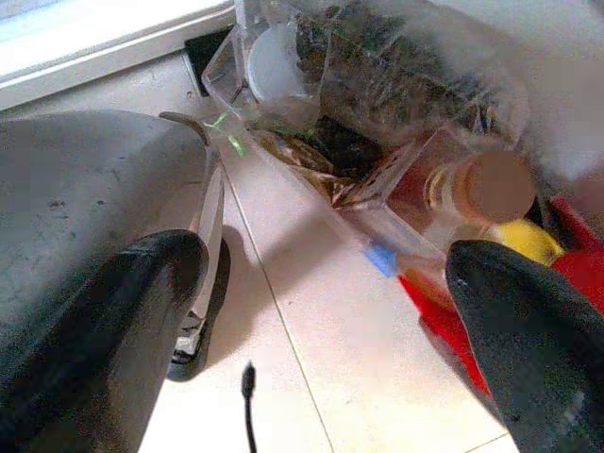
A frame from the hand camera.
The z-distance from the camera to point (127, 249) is 79 millimetres.
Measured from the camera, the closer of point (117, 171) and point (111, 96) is point (117, 171).
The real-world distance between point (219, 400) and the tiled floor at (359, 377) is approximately 216 millimetres.
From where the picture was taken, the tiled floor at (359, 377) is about 587 millimetres away.
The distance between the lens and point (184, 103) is 552 millimetres.
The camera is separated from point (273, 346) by 585 millimetres.
